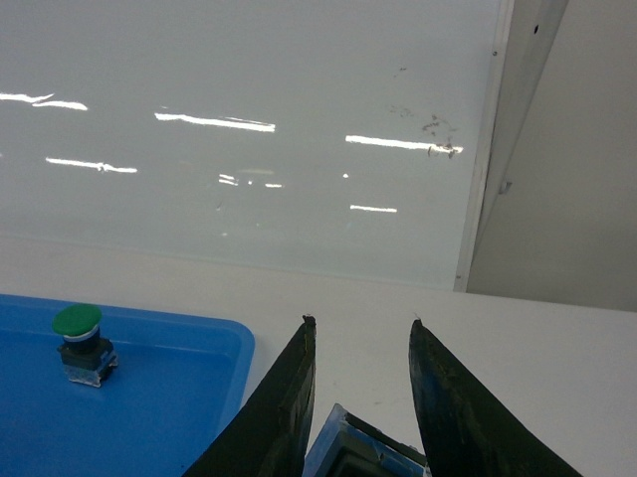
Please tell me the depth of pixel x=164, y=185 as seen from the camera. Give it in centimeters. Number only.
57.0
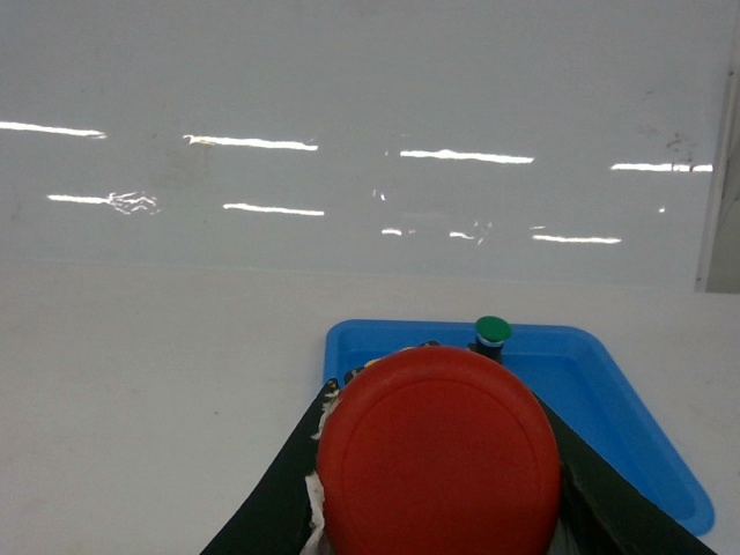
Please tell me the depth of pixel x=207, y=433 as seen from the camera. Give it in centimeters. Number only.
44.5
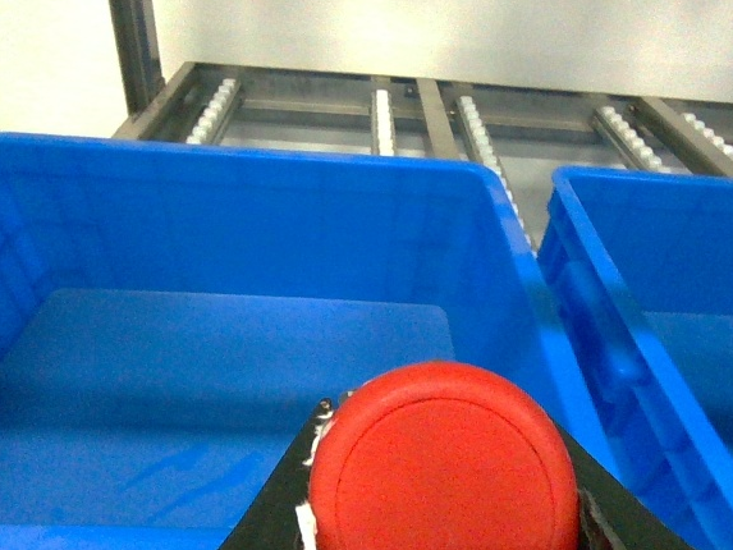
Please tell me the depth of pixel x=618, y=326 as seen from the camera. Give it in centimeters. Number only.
31.0
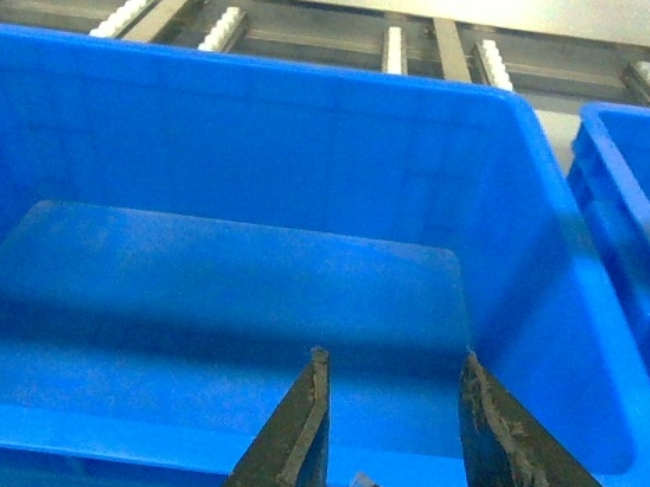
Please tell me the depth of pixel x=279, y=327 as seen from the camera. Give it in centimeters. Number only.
44.4
